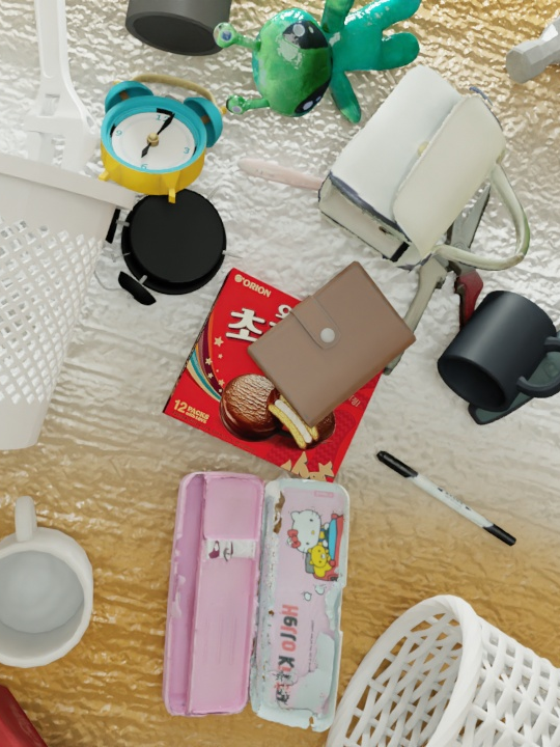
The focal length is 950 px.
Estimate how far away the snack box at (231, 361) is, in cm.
80.6
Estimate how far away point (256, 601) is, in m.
0.756
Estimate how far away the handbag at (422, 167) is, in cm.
79.8
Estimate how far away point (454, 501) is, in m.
0.839
